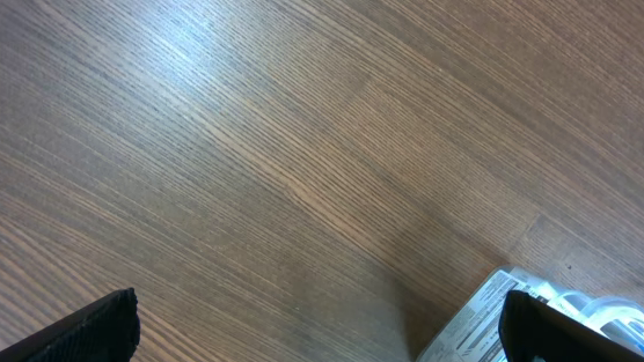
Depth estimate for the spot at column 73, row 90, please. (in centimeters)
Roughly 24.2 cm from the viewpoint.
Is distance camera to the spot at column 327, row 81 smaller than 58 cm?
Yes.
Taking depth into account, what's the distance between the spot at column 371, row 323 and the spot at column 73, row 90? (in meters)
My estimate is 0.257 m.
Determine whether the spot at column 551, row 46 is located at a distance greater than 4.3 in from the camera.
Yes.
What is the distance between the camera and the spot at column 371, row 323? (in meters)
It's about 0.273 m away.
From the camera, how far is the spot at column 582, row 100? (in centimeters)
27.2 cm, roughly.
